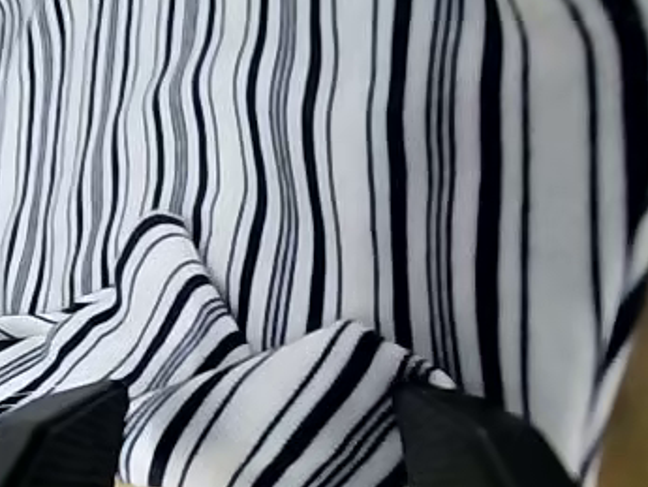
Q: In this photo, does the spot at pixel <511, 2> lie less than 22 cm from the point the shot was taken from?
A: Yes
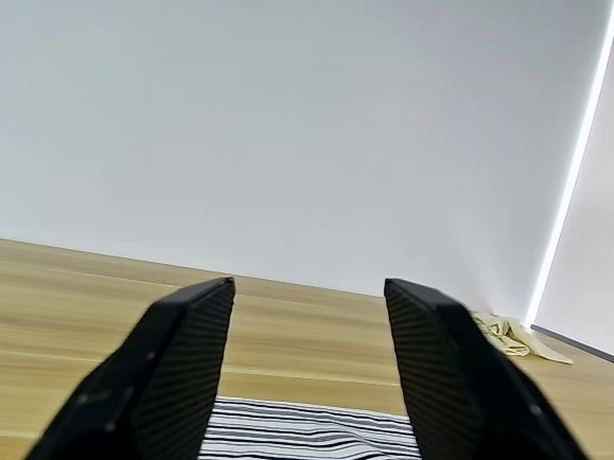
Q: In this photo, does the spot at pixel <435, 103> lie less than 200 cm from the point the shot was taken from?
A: Yes
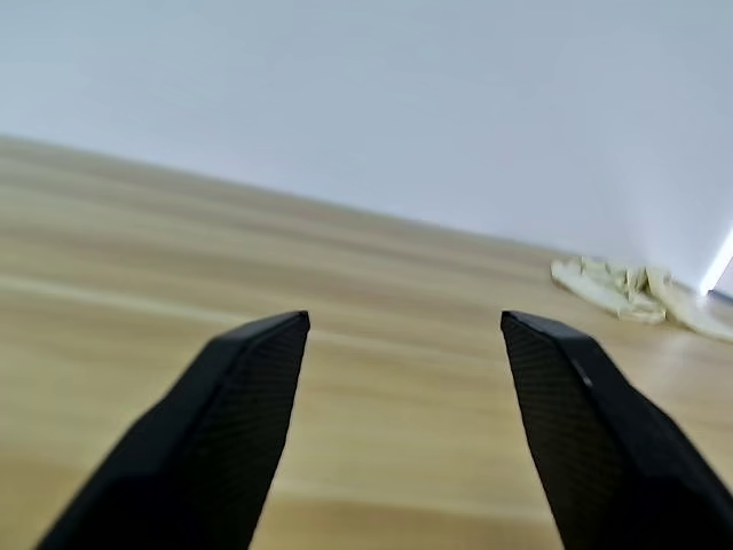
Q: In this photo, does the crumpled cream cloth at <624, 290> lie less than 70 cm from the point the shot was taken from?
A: Yes
